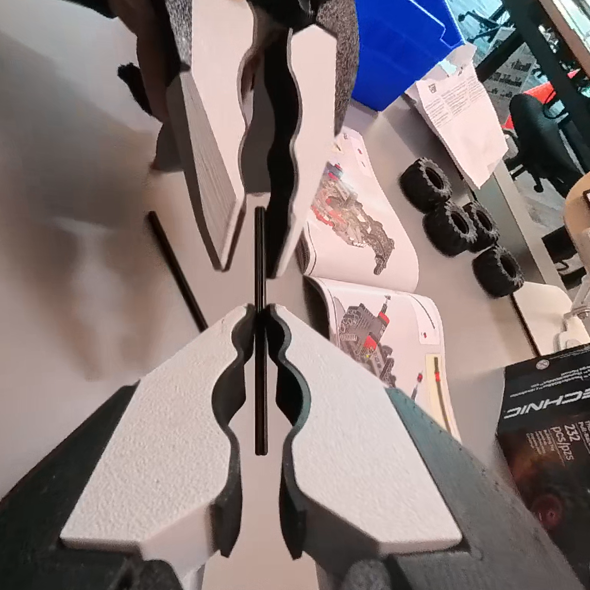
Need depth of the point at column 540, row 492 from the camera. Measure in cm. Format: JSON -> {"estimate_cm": 33.8}
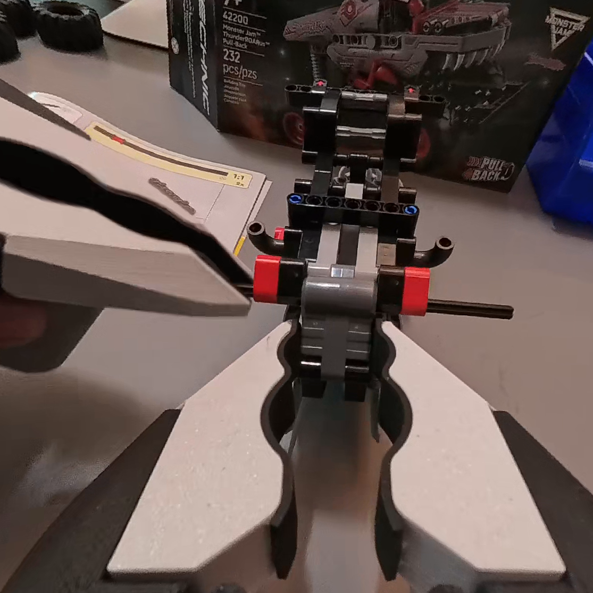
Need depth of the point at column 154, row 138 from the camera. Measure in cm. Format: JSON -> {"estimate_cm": 37.3}
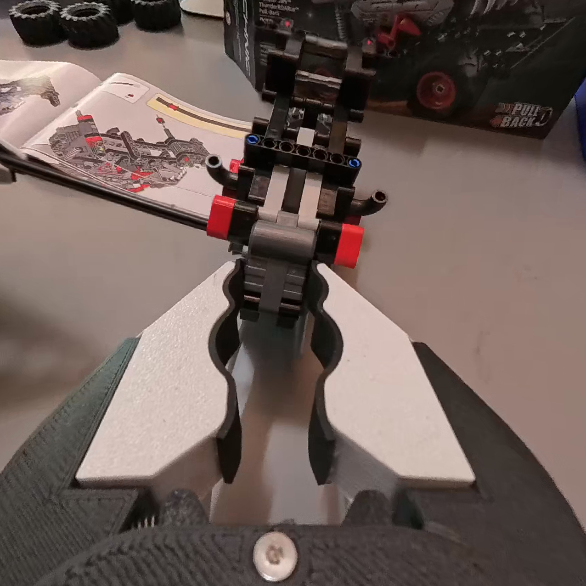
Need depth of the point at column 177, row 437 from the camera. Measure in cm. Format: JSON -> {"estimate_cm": 6.8}
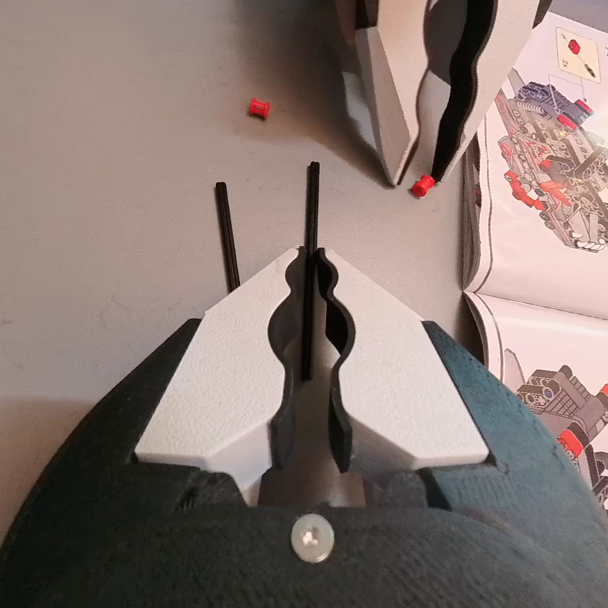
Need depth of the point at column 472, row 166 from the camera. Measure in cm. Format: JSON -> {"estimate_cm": 17.6}
